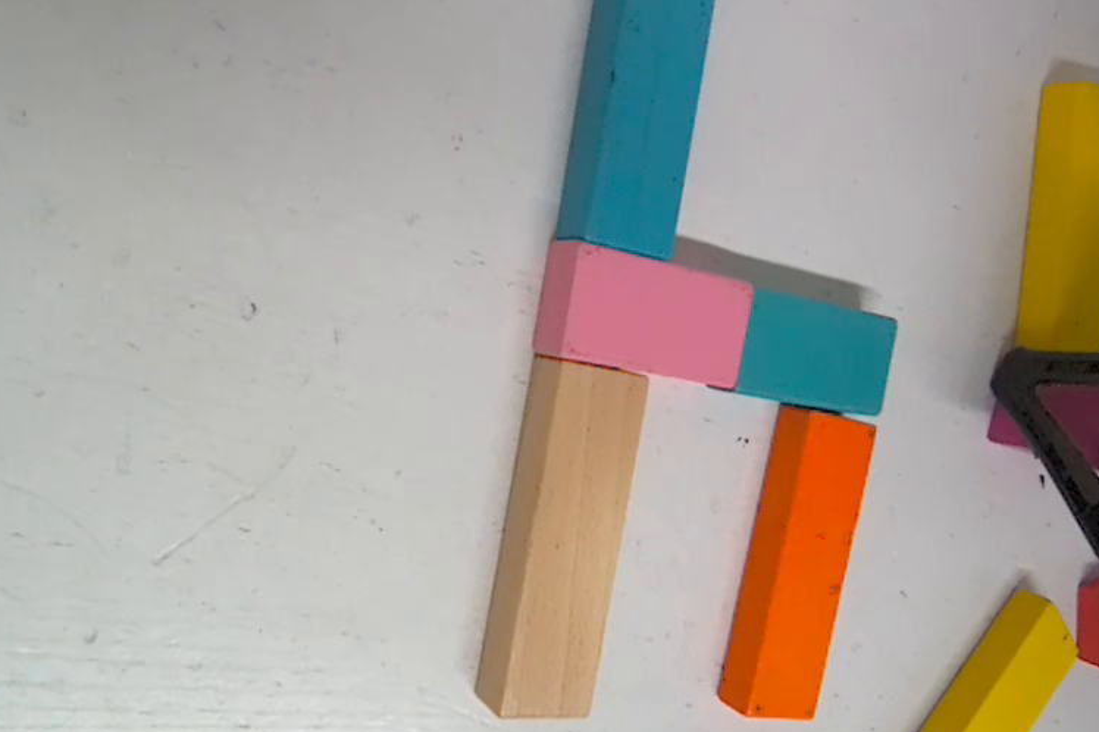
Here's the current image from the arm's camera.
**Question:** How broad is the magenta block seen at (639,316)?
**Answer:** 28 mm

